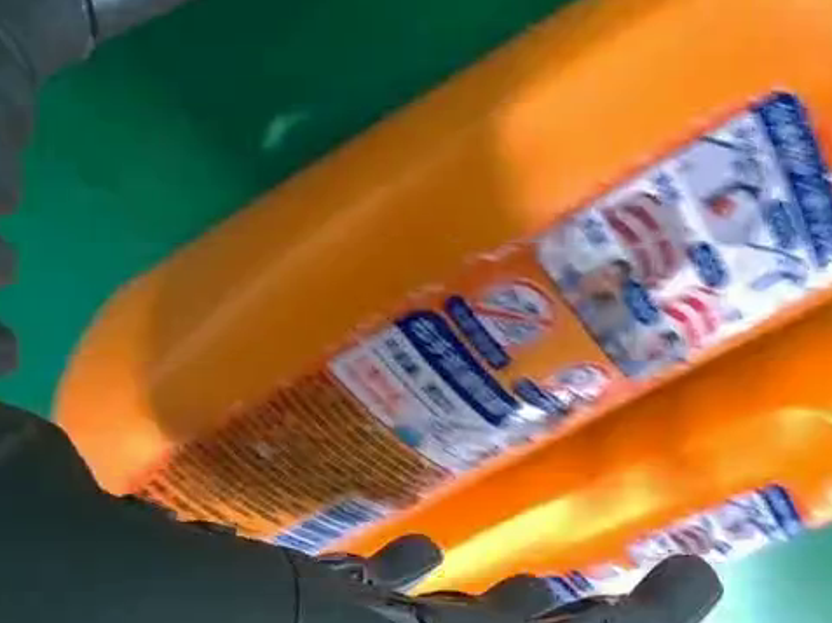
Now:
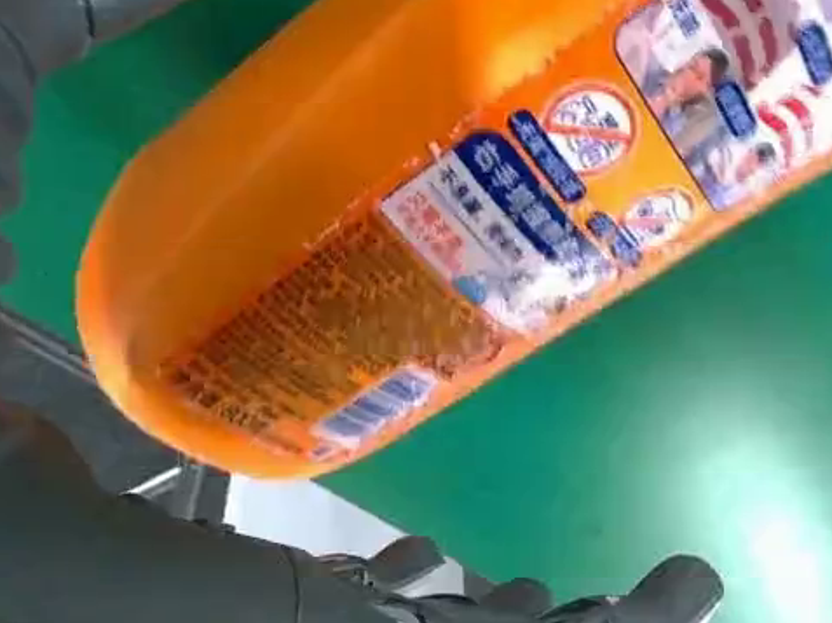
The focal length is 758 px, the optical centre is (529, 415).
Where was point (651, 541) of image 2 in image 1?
out of view
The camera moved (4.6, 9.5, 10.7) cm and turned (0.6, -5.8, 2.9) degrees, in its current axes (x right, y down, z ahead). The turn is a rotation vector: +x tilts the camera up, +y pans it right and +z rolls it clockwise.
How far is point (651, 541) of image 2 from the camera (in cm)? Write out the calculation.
In image 1: out of view, so can't triangulate
Estimated depth ≈ 38.5 cm
